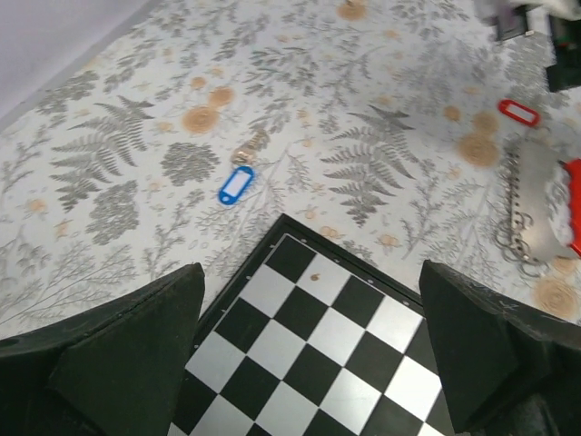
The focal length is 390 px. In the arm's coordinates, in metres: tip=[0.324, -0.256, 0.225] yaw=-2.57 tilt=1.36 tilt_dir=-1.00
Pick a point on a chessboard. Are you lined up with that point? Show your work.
Chessboard: at (310, 365)
Going straight down, the gripper lands at: (315, 355)
Error right in the picture ≈ -0.005 m
Error up in the picture ≈ -0.008 m
Picture right, in the arm's axes = (cos(yaw), sin(yaw)) = (cos(-2.57), sin(-2.57)) = (-0.841, -0.541)
Picture up, in the arm's axes = (-sin(yaw), cos(yaw)) = (0.541, -0.841)
Move = error right · picture right + error up · picture up = -0.005 · (-0.841, -0.541) + (-0.008) · (0.541, -0.841) = (0.000, 0.009) m
Target = tip + move = (0.324, -0.256) + (0.000, 0.009) = (0.324, -0.247) m
Length of the move = √(0.000² + 0.009²) = 0.009 m
Lined up (within 0.02 m)? 0.009 < 0.02, so yes
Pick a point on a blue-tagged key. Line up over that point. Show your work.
Blue-tagged key: at (235, 186)
Going straight down, the gripper lands at: (315, 355)
Error right in the picture ≈ -0.084 m
Error up in the picture ≈ 0.171 m
Picture right, in the arm's axes = (cos(yaw), sin(yaw)) = (cos(-2.57), sin(-2.57)) = (-0.841, -0.541)
Picture up, in the arm's axes = (-sin(yaw), cos(yaw)) = (0.541, -0.841)
Move = error right · picture right + error up · picture up = -0.084 · (-0.841, -0.541) + 0.171 · (0.541, -0.841) = (0.163, -0.098) m
Target = tip + move = (0.324, -0.256) + (0.163, -0.098) = (0.487, -0.354) m
Length of the move = √(0.163² + (-0.098)²) = 0.190 m
Already lined up (within 0.02 m)? 0.190 ≥ 0.02, so no
